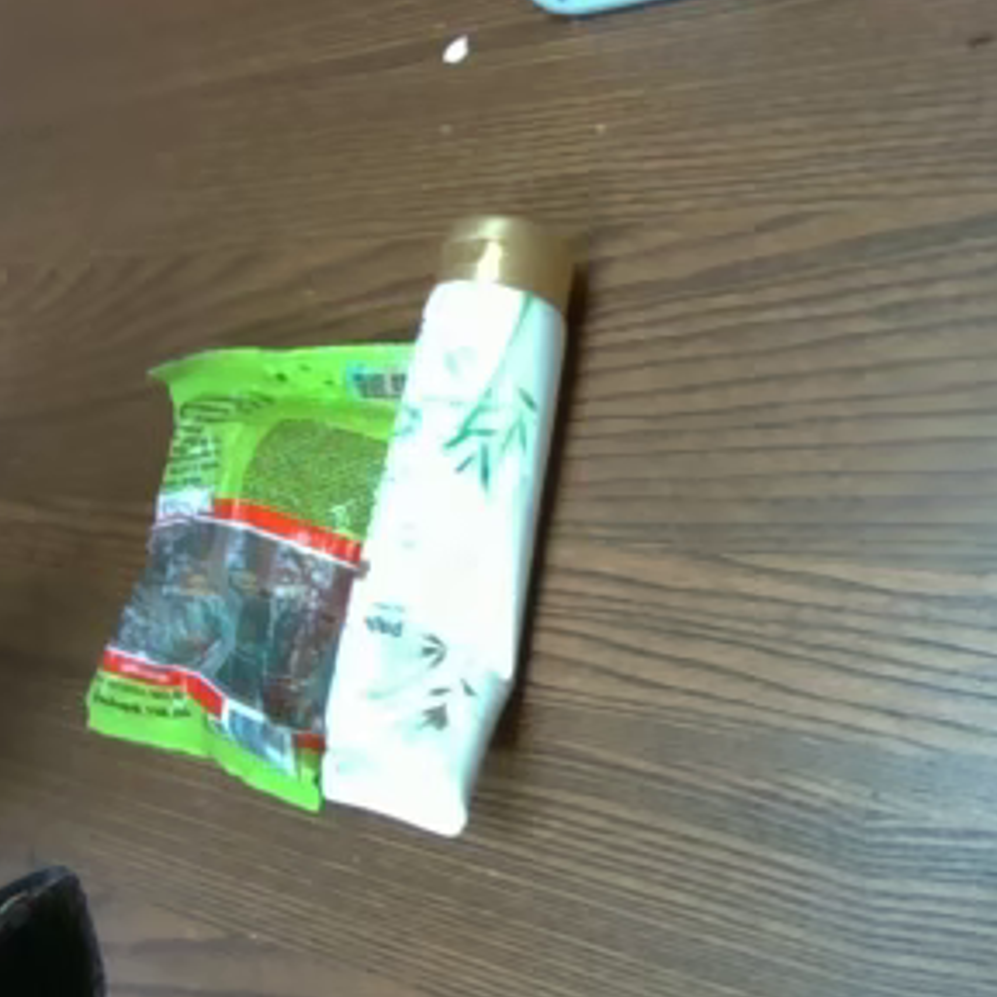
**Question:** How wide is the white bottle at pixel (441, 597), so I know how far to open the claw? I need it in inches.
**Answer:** Somewhere near 2.0 in.

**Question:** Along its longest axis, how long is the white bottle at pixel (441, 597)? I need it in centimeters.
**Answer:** around 20.5 cm

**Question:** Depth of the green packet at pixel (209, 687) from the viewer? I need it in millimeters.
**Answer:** Estimated at 420 mm.

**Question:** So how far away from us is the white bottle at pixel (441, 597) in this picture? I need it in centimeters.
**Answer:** 36.9 cm.

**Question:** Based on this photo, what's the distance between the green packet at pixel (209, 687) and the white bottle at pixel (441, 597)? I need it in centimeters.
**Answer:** Straight line: 11.5 cm.

